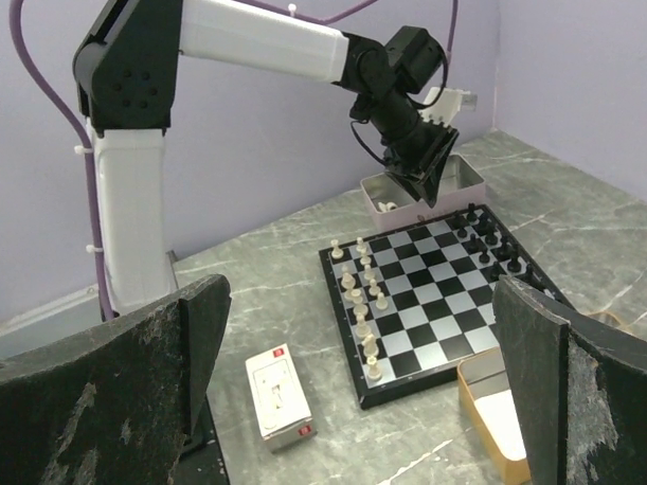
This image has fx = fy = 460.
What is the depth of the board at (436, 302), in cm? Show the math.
Physical size ≈ 27.8 cm
Edge pixels: (340, 330), (542, 272)
Size in the image = √((542 - 340)² + (330 - 272)²) = 210 px
Distance = focal length · physical size / size in the image = 460 · 27.8 / 210 = 60.9 cm
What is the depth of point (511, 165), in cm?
86.8
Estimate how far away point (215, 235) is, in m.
0.82
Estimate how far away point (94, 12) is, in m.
0.59
